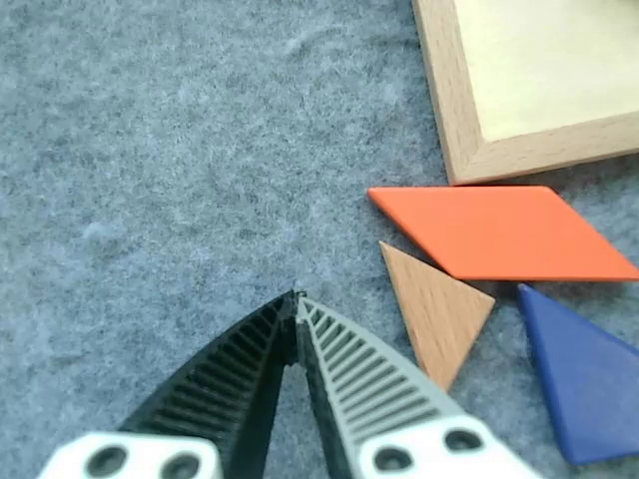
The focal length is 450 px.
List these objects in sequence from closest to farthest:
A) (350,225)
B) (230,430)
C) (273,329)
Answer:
1. (230,430)
2. (273,329)
3. (350,225)

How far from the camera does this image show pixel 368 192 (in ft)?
0.414

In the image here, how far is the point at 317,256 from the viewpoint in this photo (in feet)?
0.441

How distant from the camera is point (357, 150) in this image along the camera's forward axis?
13.5 cm

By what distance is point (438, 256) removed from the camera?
0.121 m

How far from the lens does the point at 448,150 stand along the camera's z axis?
12.4 centimetres

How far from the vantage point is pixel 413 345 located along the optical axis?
0.399ft

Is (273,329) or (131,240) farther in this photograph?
(131,240)

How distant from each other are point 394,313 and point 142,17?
0.406 ft

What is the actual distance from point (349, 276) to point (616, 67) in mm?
94

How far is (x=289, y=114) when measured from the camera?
0.454ft

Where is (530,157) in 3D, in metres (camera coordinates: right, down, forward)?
(0.056, -0.022, 0.120)

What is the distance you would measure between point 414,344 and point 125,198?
0.099m

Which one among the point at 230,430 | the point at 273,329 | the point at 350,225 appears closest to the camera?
the point at 230,430

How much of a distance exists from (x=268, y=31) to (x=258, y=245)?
0.220 ft

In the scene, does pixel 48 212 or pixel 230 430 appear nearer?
pixel 230 430

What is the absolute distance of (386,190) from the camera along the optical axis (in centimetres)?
12.5

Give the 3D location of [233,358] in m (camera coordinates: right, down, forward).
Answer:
(-0.019, 0.026, 0.100)

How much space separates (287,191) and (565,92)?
0.083 meters

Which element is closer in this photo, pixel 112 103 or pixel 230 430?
pixel 230 430

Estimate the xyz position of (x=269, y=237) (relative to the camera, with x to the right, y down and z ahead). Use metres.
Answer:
(-0.015, -0.001, 0.137)

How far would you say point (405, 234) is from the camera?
0.124 m

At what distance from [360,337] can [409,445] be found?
0.033 meters
